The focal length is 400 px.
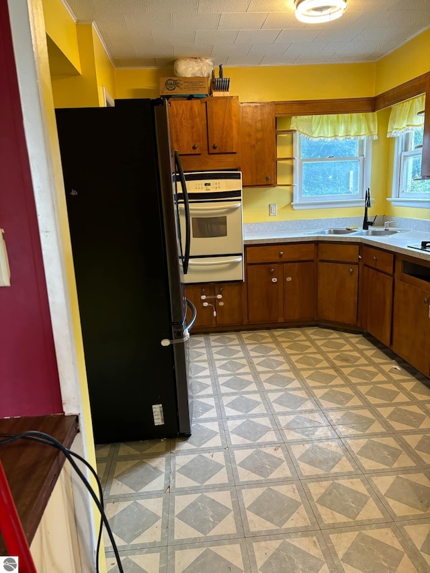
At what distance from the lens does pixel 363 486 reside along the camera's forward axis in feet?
5.95

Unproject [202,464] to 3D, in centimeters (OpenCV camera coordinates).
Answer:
(-6, 90, 201)

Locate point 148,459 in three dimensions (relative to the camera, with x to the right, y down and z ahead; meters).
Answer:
(-0.35, 0.90, 2.07)

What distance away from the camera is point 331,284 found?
3.68 metres

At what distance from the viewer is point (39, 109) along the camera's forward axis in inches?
31.6

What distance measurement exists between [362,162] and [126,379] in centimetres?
337

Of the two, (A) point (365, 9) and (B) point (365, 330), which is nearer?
(A) point (365, 9)

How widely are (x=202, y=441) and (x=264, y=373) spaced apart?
0.90m

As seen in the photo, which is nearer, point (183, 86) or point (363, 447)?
point (363, 447)

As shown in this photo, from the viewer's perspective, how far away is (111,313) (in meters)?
2.01

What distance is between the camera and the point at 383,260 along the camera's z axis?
3086mm

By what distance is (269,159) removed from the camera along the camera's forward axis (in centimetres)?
374

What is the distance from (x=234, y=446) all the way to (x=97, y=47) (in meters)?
2.91

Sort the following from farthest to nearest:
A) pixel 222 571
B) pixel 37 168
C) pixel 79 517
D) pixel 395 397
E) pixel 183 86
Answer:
pixel 183 86 > pixel 395 397 > pixel 222 571 > pixel 79 517 > pixel 37 168

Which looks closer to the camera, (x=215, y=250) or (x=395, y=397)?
(x=395, y=397)

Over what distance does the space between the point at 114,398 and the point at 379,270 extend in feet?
7.39

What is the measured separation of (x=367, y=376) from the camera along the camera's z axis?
112 inches

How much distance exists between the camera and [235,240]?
3535 millimetres

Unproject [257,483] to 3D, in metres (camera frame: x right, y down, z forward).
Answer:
(0.20, 0.92, 1.86)

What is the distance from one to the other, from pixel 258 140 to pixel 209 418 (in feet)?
8.37

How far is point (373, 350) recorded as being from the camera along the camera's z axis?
10.8 feet

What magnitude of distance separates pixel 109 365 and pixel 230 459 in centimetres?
79

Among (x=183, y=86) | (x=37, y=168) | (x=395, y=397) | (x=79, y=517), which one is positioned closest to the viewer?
(x=37, y=168)
